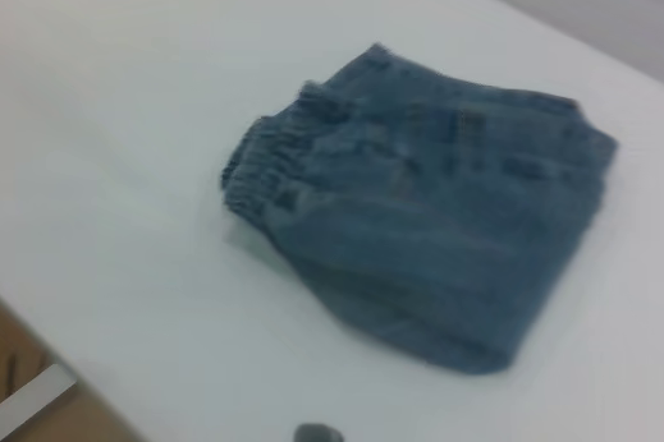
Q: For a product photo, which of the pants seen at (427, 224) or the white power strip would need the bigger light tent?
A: the pants
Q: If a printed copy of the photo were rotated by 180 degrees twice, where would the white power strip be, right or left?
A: left
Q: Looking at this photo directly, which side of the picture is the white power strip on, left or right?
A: left
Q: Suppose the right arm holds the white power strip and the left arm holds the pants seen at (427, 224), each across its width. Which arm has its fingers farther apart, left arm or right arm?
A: left arm
